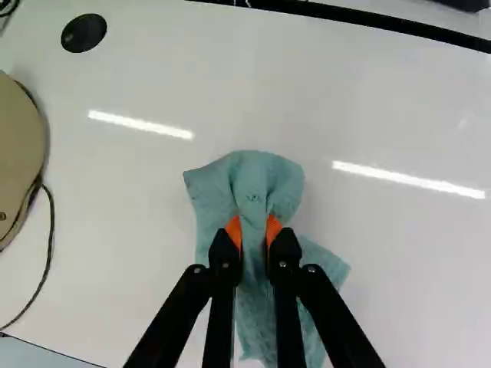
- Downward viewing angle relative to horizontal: 78°
